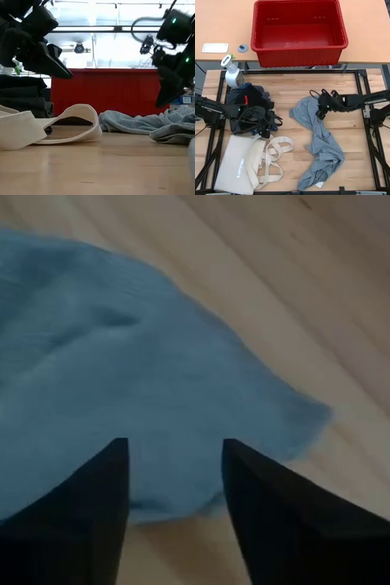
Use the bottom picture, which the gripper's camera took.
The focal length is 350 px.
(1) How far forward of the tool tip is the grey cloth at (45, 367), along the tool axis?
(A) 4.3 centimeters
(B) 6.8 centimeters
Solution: B
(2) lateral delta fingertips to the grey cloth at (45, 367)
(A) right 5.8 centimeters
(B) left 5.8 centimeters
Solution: B
